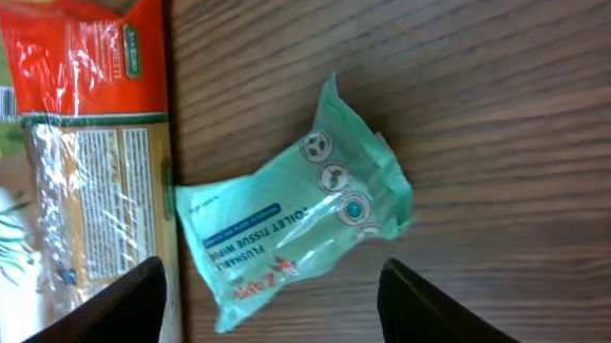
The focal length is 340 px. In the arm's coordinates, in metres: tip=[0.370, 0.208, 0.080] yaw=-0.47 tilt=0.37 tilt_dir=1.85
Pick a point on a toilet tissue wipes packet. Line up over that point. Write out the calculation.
Toilet tissue wipes packet: at (289, 222)
Spot straight below the gripper: (302, 213)
Error right in the image ≈ -0.006 m
Error up in the image ≈ -0.004 m
Image right, in the arm's axes = (cos(yaw), sin(yaw)) = (cos(-0.47), sin(-0.47)) = (0.892, -0.453)
Image up, in the arm's axes = (-sin(yaw), cos(yaw)) = (0.453, 0.892)
Move = error right × image right + error up × image up = -0.006 × (0.892, -0.453) + (-0.004) × (0.453, 0.892) = (-0.007, -0.001) m
Target = tip + move = (0.370, 0.208) + (-0.007, -0.001) = (0.363, 0.207) m
Distance to move = √((-0.007)² + (-0.001)²) = 0.007 m
Lined up already (within 0.02 m)? 0.007 < 0.02, so yes
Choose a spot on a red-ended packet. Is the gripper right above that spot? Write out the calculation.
Red-ended packet: at (83, 79)
Spot straight below the gripper: (302, 213)
Error right in the image ≈ -0.101 m
Error up in the image ≈ 0.057 m
Image right, in the arm's axes = (cos(yaw), sin(yaw)) = (cos(-0.47), sin(-0.47)) = (0.892, -0.453)
Image up, in the arm's axes = (-sin(yaw), cos(yaw)) = (0.453, 0.892)
Move = error right × image right + error up × image up = -0.101 × (0.892, -0.453) + 0.057 × (0.453, 0.892) = (-0.064, 0.097) m
Target = tip + move = (0.370, 0.208) + (-0.064, 0.097) = (0.306, 0.305) m
Distance to move = √((-0.064)² + 0.097²) = 0.116 m
Lined up (within 0.02 m)? 0.116 ≥ 0.02, so no
